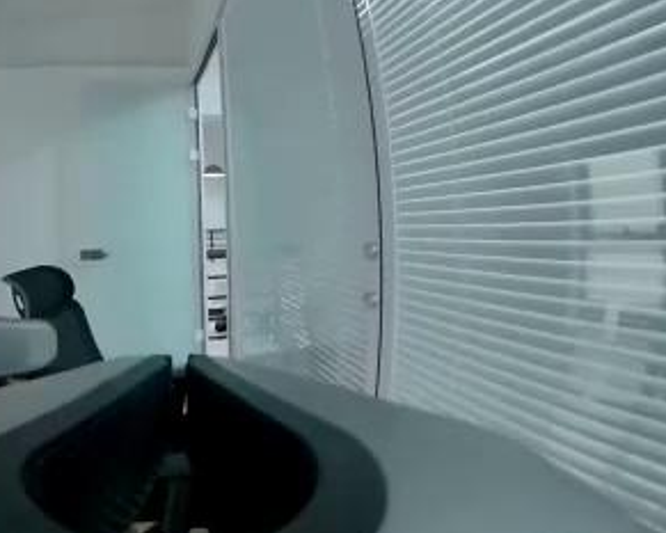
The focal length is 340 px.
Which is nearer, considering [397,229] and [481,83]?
[481,83]

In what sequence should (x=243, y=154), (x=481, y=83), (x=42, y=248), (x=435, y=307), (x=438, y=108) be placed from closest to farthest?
(x=481, y=83)
(x=438, y=108)
(x=435, y=307)
(x=243, y=154)
(x=42, y=248)

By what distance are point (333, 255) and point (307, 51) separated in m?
0.572

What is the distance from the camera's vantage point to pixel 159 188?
229.9 cm

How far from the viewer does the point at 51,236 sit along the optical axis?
1.910 meters

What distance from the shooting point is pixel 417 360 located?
0.686 meters

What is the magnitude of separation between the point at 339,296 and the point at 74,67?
105.49 inches

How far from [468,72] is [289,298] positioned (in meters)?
0.838

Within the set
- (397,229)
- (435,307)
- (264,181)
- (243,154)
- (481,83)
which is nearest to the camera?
(481,83)

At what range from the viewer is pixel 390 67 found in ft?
2.103

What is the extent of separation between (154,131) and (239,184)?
1329mm

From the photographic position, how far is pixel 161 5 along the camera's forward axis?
2.136 meters

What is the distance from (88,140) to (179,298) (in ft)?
4.719

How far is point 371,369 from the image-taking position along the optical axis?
2.614 ft

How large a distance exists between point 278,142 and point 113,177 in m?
1.742

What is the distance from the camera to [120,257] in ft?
7.210

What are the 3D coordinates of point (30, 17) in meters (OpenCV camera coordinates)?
(-2.308, -2.024, 1.550)

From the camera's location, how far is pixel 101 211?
2.088m

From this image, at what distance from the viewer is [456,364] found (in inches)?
23.98

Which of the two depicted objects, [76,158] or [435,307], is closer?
[435,307]

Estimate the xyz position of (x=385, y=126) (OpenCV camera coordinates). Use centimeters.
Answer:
(11.7, -27.1, 68.4)

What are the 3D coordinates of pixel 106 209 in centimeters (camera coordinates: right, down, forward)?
(-162.4, -37.6, 210.5)

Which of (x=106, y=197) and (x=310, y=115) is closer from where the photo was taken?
(x=310, y=115)
